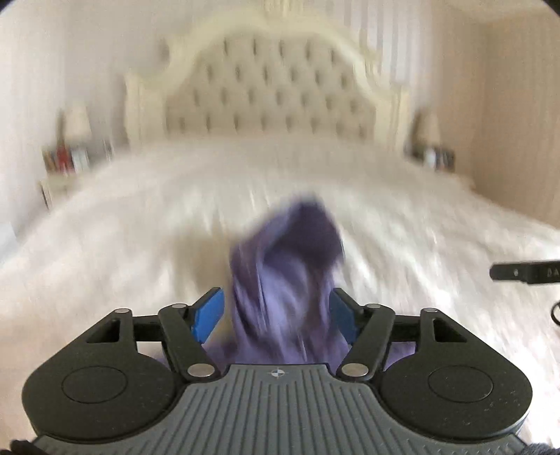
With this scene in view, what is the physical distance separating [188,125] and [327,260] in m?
1.27

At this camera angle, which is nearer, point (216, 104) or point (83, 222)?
point (83, 222)

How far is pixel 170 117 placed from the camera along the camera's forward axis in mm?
1279

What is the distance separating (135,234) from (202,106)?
1.08m

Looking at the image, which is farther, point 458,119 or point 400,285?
point 458,119

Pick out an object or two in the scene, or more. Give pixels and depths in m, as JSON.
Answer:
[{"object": "white bed", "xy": [140, 228], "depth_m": 0.515}, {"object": "purple marbled hoodie", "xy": [287, 266], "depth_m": 0.433}, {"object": "tufted cream headboard", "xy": [273, 88], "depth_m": 1.278}]

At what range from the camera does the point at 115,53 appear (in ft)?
3.37

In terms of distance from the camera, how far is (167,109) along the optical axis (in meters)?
1.25

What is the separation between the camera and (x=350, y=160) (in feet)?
3.55

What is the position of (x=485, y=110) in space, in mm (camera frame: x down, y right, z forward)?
(-961, 1554, 1308)

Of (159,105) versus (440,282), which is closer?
(440,282)

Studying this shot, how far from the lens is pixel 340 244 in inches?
16.46

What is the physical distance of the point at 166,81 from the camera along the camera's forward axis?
116.7cm

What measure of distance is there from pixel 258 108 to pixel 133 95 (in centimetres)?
74.9

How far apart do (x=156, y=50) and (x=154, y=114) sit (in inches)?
16.12

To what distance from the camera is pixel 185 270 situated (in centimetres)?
42.6

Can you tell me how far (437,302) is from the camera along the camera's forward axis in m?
0.39

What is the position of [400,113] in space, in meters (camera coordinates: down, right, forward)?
(-0.797, 0.776, 1.393)
